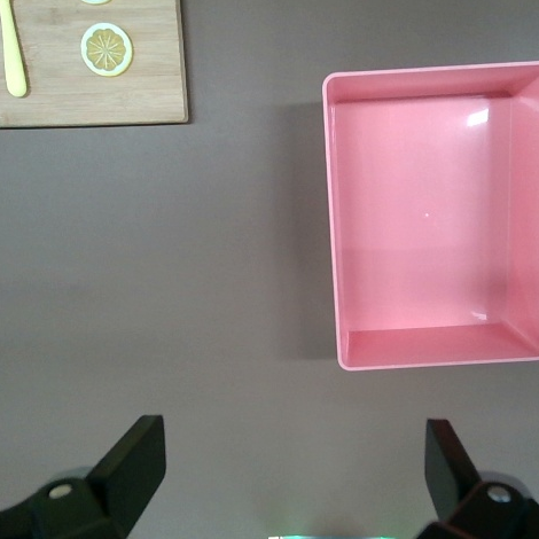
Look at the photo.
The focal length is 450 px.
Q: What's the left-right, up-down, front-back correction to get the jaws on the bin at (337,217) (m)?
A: right 0.025 m, then up 0.074 m, then forward 0.367 m
